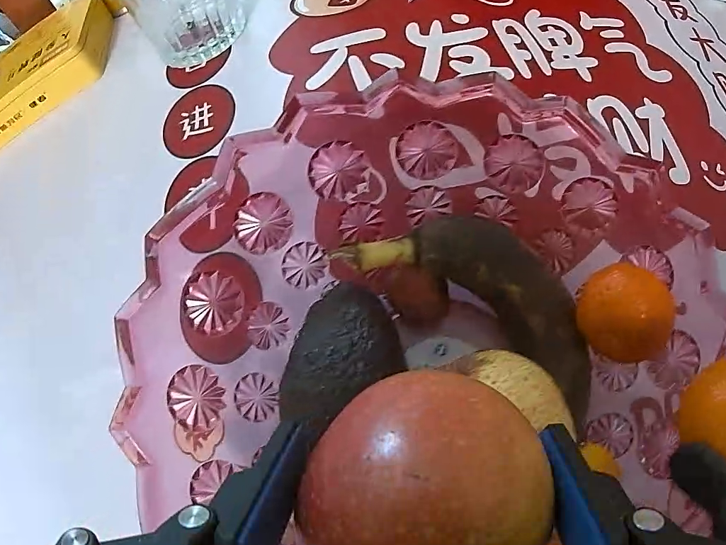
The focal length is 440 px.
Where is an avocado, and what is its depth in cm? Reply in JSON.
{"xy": [341, 359], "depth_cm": 17.0}
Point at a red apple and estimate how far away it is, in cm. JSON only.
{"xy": [427, 497], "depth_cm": 7.8}
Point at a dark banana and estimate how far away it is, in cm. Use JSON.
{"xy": [518, 295], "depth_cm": 18.9}
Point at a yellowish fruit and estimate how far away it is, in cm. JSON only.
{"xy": [525, 388], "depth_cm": 15.6}
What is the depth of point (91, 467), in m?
0.204
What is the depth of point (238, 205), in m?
0.178
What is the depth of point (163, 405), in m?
0.160
